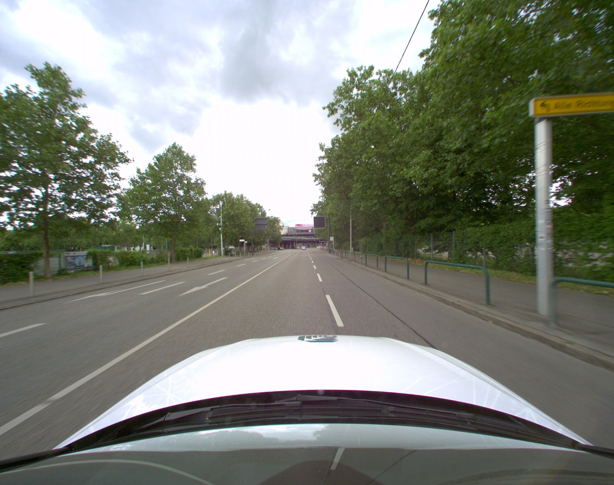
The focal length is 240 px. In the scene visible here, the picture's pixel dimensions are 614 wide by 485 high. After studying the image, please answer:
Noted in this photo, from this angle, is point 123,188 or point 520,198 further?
point 123,188

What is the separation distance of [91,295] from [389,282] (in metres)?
11.7

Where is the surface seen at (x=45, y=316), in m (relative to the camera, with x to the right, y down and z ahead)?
(-6.69, 1.87, 6.35)

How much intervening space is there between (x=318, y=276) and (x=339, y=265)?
7494 millimetres

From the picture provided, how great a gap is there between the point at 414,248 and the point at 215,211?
36663 mm

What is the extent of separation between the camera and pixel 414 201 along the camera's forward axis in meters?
15.9

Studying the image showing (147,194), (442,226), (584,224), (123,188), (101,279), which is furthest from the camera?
(147,194)

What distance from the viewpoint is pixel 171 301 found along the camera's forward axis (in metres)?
7.33

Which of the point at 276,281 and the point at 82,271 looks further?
the point at 82,271

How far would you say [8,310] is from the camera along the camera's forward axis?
24.3 ft

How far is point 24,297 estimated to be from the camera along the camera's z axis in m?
9.01

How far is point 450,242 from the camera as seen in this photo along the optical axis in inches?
581

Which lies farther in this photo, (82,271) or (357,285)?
(82,271)

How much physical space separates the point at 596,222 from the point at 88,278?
22799 mm

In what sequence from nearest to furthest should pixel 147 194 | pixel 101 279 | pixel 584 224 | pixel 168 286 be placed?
pixel 584 224, pixel 168 286, pixel 101 279, pixel 147 194

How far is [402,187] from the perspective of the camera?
49.9ft

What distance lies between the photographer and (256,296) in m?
7.54

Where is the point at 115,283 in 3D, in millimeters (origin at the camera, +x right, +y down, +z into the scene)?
(-9609, 2028, 12351)

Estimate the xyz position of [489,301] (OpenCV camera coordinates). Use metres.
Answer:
(4.53, 1.44, 5.77)

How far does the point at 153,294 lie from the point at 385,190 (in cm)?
1803

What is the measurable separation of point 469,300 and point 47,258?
19.7 meters

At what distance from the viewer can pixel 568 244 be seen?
25.8 ft

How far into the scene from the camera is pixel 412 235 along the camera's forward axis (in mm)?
20037
